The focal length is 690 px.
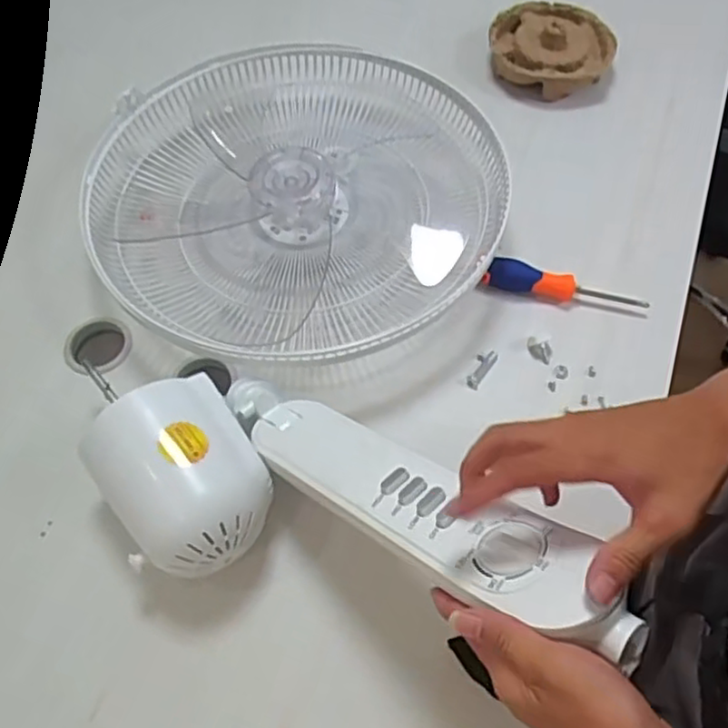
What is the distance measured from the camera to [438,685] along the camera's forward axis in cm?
53.6

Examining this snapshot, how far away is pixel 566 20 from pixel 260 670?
0.840 meters

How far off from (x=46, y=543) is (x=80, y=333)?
0.213m

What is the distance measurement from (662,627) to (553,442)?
0.137m

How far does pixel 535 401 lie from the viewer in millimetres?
685

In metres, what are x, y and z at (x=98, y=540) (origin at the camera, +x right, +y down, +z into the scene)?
(-0.233, 0.155, 0.604)

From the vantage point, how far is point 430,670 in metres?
0.540

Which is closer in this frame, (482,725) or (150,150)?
(482,725)

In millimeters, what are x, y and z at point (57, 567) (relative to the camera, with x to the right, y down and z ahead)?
(-265, 176, 595)

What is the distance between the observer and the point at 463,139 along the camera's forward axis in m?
0.775

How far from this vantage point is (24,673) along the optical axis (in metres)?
0.553

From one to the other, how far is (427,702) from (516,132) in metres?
0.648

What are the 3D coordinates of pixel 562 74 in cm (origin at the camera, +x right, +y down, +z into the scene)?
(24.7, -36.0, 85.7)

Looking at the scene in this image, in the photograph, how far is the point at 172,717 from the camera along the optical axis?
1.795 feet

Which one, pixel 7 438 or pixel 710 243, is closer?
pixel 7 438

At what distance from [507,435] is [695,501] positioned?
11.0 centimetres

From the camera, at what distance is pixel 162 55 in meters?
1.909

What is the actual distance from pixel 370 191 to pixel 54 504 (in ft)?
1.499

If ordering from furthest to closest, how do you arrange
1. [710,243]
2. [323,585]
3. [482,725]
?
[710,243]
[323,585]
[482,725]

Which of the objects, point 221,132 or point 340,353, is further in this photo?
point 221,132

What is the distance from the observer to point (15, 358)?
71.6cm

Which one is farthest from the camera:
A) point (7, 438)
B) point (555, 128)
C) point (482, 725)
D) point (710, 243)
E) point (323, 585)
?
point (710, 243)

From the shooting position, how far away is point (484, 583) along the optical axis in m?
0.422
